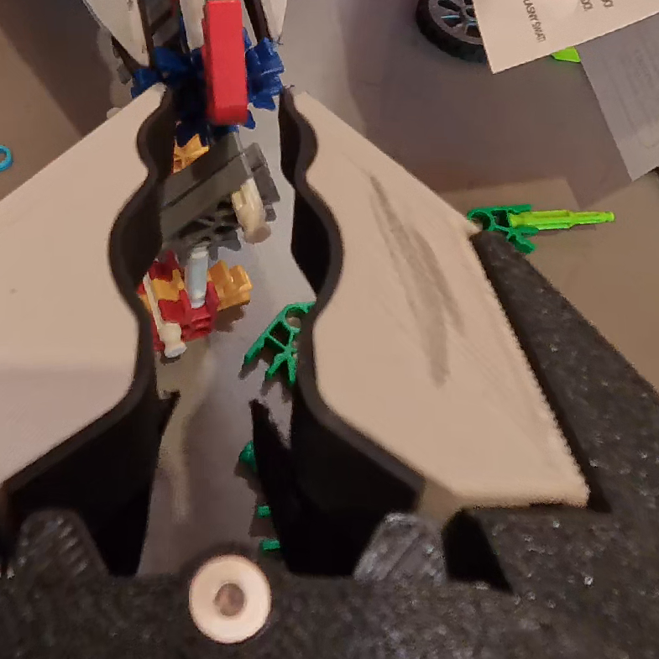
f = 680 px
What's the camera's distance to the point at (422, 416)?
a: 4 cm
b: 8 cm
b
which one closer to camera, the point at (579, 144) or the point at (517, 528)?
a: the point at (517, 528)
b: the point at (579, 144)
a
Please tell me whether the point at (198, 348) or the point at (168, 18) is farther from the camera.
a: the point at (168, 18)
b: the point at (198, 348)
b
